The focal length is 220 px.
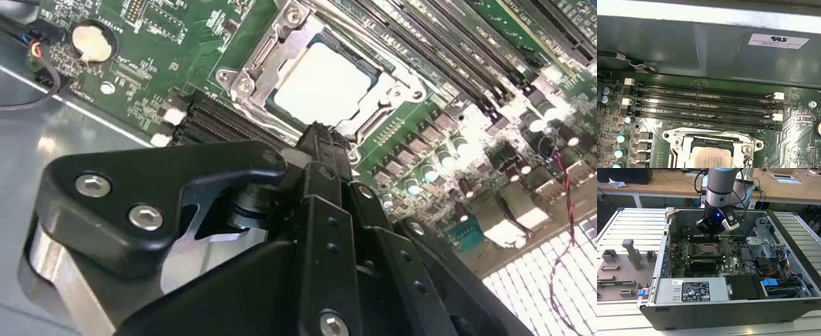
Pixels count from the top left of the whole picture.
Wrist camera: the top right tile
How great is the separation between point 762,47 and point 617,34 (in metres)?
0.092

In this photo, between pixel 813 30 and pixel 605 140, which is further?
pixel 605 140

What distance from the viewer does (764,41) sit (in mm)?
127

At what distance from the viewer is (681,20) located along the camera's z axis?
0.086 metres

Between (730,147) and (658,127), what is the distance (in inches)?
2.95

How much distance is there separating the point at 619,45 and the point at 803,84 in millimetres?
170

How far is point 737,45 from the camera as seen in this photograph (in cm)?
13.8

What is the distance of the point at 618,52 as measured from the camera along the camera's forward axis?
186mm

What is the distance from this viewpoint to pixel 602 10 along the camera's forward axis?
3.41 inches

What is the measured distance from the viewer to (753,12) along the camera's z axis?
0.087 m

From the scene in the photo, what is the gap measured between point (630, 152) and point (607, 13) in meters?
0.170

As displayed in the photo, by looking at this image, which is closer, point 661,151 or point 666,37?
point 666,37

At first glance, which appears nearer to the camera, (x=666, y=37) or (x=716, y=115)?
(x=666, y=37)

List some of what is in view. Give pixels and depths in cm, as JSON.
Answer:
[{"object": "silvery cpu cover", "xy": [673, 157], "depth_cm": 21.5}]

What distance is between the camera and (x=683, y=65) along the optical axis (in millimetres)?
202

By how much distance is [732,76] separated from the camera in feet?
0.708

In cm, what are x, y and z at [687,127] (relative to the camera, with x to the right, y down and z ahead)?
(-2.2, 4.4, 22.5)

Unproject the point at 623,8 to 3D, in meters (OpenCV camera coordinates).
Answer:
(-0.033, -0.029, 0.087)
